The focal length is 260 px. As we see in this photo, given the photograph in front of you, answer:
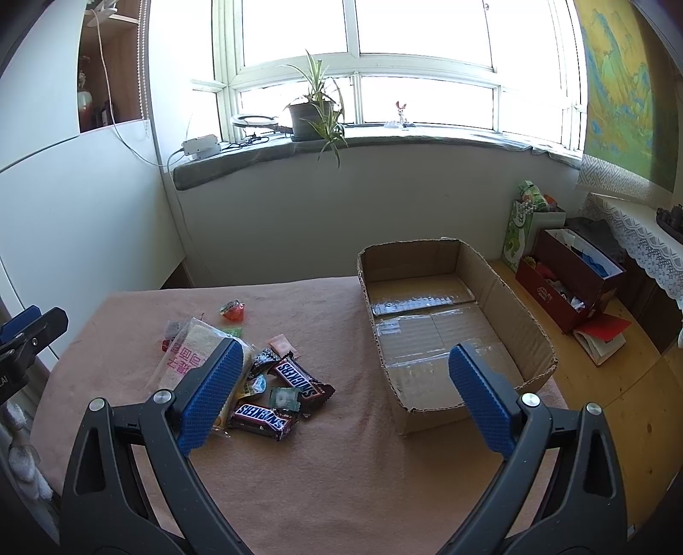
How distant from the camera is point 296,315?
1.205ft

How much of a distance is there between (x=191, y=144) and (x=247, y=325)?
2.255 feet

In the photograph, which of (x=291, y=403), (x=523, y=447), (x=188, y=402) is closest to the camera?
(x=523, y=447)

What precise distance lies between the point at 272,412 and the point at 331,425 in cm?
5.9

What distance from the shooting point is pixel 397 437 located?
0.20 m

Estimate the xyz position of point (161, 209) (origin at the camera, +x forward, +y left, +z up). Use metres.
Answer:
(0.701, 0.597, 0.196)

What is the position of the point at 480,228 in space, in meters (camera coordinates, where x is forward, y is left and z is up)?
(0.828, -0.482, 0.144)

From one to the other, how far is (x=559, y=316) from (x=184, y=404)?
85.5 cm

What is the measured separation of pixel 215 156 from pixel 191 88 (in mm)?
456

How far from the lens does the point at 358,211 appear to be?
0.78 m

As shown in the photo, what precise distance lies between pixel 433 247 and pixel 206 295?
389 mm

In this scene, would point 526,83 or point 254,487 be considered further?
point 526,83

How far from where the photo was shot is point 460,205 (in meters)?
0.78

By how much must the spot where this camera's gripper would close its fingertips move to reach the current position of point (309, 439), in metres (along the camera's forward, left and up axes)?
(0.082, 0.033, -0.125)

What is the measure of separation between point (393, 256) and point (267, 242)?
0.54 meters

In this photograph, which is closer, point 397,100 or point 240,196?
point 240,196

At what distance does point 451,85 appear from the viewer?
1169mm

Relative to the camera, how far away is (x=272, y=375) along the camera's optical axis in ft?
0.92

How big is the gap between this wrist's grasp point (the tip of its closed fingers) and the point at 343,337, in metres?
0.20

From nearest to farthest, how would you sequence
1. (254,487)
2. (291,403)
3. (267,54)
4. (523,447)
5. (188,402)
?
1. (523,447)
2. (188,402)
3. (254,487)
4. (291,403)
5. (267,54)

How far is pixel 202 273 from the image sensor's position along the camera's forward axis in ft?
2.88

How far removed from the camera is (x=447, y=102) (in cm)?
122.6

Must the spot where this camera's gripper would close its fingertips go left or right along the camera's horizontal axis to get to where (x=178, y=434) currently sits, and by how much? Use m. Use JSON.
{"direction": "left", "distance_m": 0.050}

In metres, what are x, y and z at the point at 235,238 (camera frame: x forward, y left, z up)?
(0.806, 0.350, 0.100)

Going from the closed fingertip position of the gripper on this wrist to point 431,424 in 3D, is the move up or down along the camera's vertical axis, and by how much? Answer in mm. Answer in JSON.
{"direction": "down", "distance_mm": 94}

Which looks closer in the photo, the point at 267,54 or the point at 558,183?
the point at 558,183

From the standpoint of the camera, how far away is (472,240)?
85.2 centimetres
